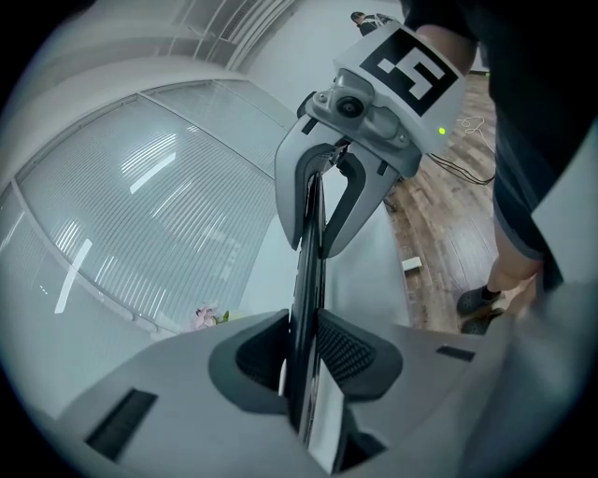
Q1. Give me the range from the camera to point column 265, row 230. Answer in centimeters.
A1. 78.4 centimeters

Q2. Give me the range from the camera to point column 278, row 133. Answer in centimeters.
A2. 129.7 centimeters

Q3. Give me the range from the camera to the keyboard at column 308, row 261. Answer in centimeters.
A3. 11.0 centimeters

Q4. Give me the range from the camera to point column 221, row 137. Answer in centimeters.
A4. 78.0 centimeters

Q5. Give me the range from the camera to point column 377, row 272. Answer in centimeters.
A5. 18.4 centimeters

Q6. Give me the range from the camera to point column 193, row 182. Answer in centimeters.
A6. 58.7 centimeters

